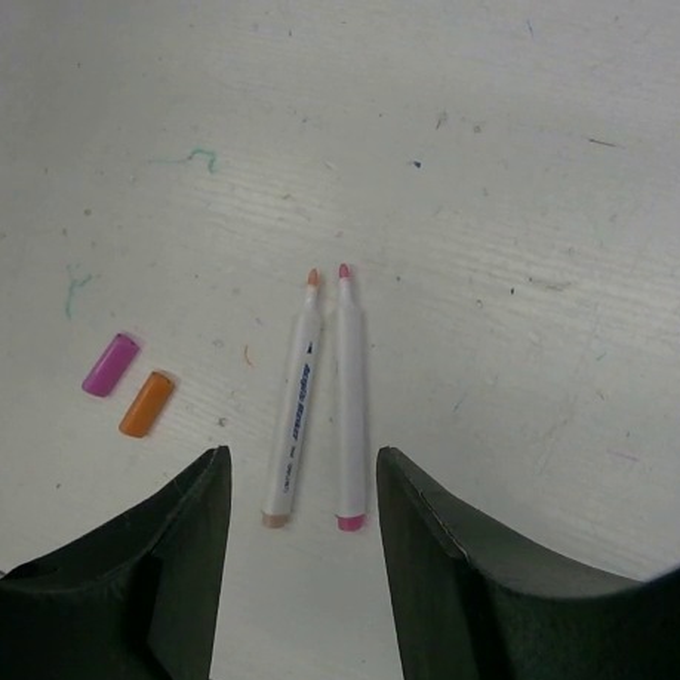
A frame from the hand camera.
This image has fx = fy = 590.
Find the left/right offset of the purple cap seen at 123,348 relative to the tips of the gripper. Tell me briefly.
8.5 cm left, roughly.

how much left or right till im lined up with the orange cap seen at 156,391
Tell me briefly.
Close to 6.8 cm left.

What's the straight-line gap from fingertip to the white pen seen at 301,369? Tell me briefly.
9.9 cm from the fingertips.

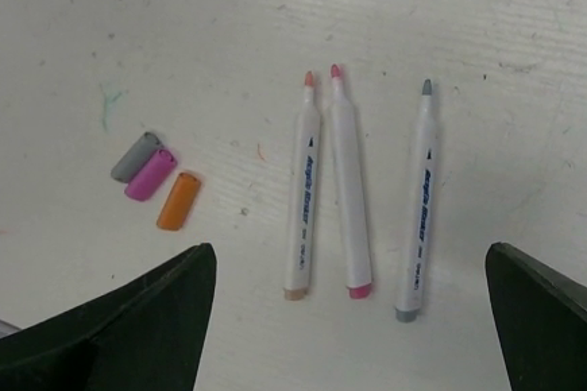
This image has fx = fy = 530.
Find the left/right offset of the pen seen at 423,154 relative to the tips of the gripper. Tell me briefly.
3.3 cm right, roughly.

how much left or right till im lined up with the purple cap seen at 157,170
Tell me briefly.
Close to 10.4 cm left.

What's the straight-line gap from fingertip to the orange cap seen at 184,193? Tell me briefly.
15.4 cm from the fingertips.

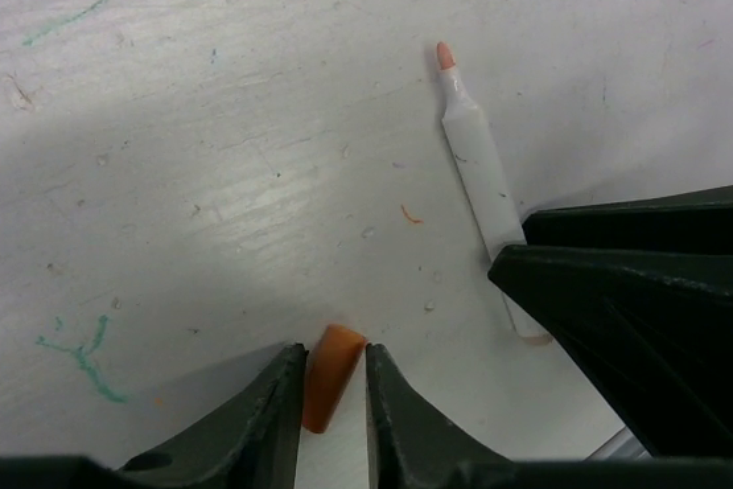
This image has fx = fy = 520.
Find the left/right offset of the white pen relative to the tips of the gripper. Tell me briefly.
3.8 cm right, roughly.

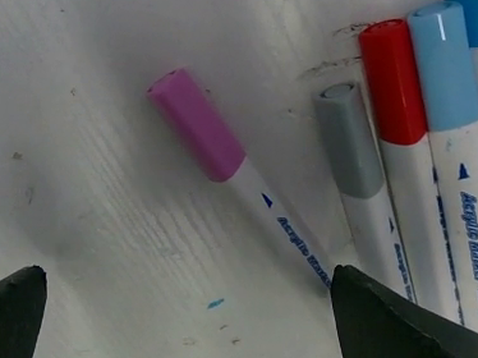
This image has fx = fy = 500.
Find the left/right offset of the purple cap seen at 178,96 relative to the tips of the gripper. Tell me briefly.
0.3 cm left, roughly.

